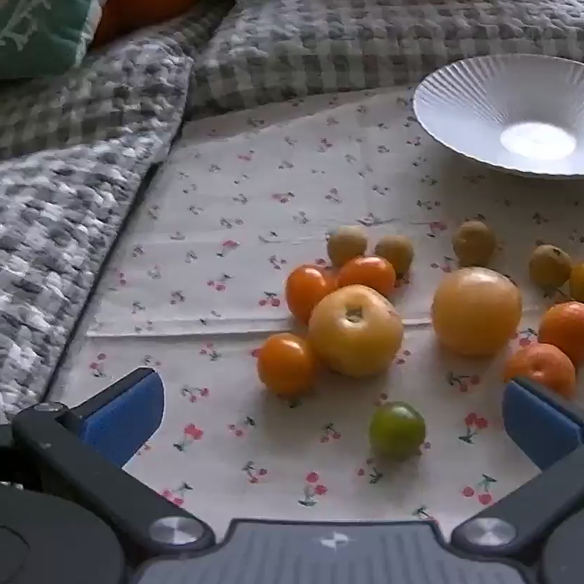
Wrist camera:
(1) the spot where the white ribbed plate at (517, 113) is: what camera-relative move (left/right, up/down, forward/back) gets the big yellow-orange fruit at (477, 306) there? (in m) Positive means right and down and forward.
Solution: +0.093, -0.159, +0.182
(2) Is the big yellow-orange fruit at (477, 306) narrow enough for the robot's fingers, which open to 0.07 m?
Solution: yes
